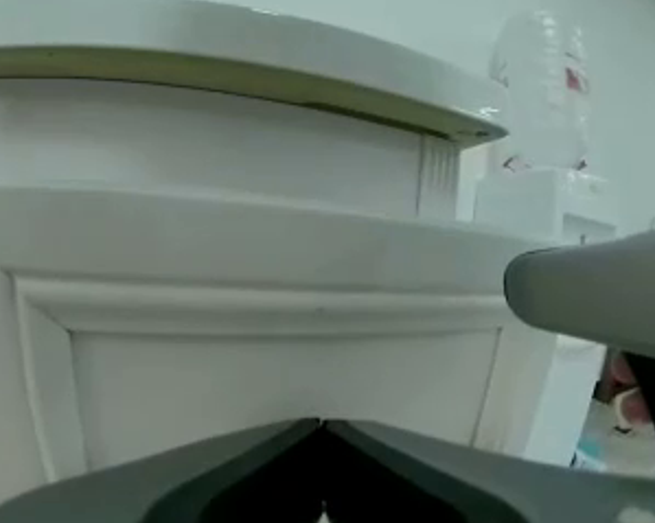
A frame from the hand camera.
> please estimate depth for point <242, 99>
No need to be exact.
Around 23 cm.
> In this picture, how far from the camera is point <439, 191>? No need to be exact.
The depth is 31 cm.
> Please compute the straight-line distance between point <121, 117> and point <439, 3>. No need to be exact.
~95 cm
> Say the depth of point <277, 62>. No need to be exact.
Its depth is about 19 cm.
